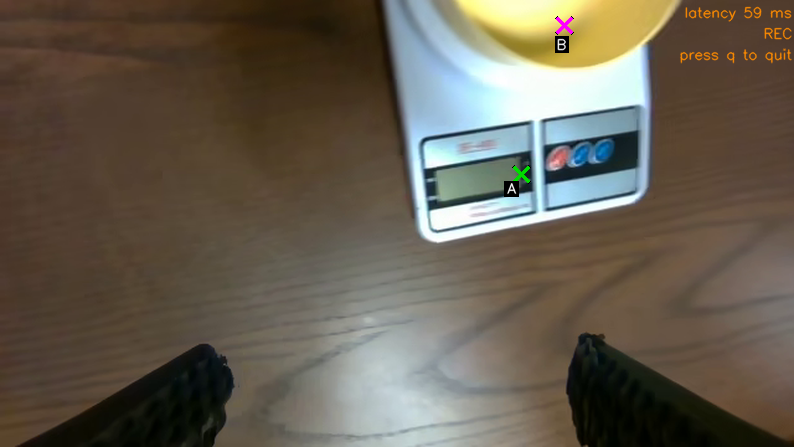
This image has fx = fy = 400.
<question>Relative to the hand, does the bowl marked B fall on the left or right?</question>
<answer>right</answer>
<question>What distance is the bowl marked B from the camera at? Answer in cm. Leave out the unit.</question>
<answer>21</answer>
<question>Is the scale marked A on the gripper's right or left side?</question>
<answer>right</answer>
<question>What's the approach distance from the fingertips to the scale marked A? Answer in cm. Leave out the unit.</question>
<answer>16</answer>
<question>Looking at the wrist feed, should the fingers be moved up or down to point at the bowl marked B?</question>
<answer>up</answer>
